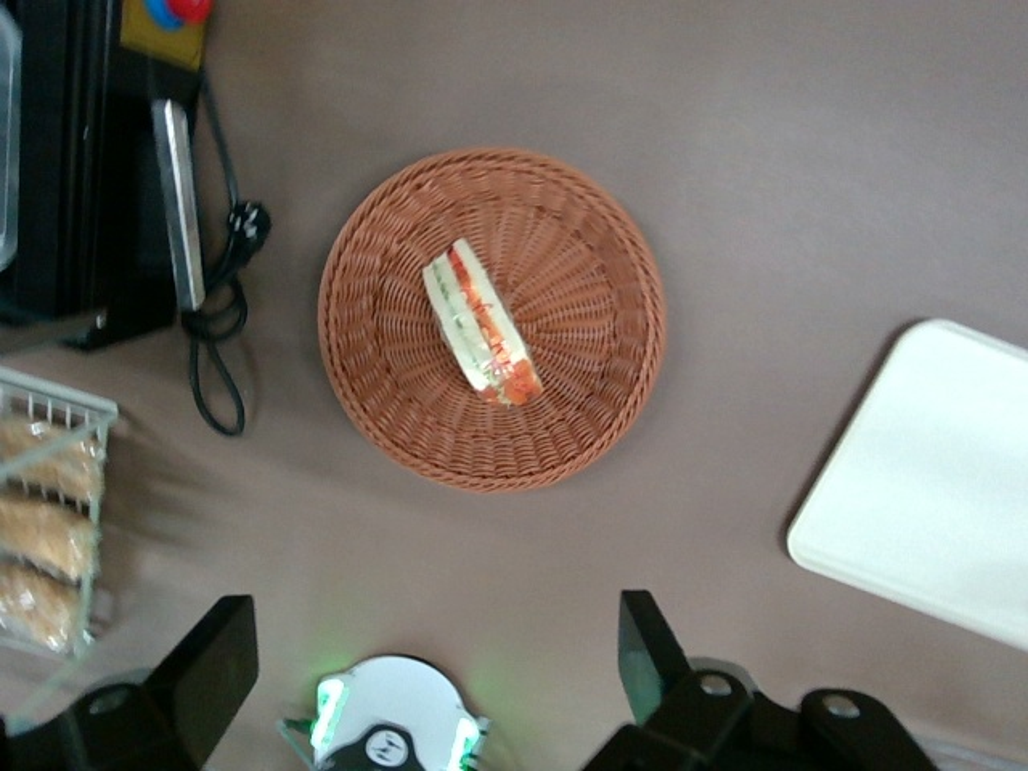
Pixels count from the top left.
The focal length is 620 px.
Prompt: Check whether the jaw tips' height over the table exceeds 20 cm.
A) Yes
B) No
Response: A

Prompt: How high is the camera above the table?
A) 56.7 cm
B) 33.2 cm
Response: A

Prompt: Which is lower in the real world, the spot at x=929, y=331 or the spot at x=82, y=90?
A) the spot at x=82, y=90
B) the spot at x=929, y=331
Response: B

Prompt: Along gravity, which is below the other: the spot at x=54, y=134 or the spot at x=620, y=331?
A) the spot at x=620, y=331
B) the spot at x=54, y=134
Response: A

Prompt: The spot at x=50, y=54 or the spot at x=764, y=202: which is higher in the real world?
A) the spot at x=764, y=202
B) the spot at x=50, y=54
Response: B

